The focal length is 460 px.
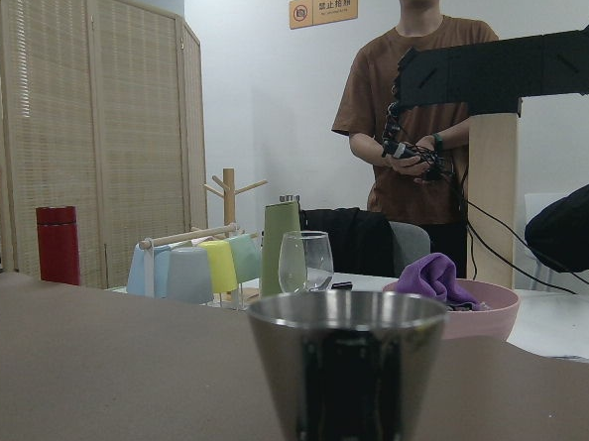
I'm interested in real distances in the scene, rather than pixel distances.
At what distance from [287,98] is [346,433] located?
255.0 centimetres

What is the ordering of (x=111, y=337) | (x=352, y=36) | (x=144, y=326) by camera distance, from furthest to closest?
(x=352, y=36) → (x=144, y=326) → (x=111, y=337)

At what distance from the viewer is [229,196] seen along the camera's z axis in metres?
1.006

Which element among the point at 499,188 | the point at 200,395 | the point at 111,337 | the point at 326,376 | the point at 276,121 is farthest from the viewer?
the point at 276,121

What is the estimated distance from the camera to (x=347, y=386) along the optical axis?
19.6 cm

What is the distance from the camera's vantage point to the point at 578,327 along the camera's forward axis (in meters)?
0.799

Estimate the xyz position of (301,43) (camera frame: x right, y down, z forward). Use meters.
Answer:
(0.042, -0.988, 2.571)

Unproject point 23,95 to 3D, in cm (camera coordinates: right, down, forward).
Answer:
(-79.5, -36.7, 136.6)

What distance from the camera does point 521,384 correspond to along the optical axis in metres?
0.368

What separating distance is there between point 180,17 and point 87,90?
590 millimetres

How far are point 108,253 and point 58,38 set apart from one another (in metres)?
0.742

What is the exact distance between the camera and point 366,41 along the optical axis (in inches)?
95.20

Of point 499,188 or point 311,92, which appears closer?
point 499,188

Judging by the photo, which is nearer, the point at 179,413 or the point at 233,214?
the point at 179,413

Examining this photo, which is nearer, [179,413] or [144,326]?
[179,413]

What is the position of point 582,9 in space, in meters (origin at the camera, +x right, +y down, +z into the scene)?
(1.247, -0.915, 1.965)

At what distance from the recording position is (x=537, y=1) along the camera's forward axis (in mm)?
2041

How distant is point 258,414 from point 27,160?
1.339 meters

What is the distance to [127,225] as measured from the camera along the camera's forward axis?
1.776 m

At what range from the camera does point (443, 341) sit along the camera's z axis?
0.459 meters

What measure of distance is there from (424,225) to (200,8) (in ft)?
7.051

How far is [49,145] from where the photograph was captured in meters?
1.462

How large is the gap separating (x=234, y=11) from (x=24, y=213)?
1886 millimetres
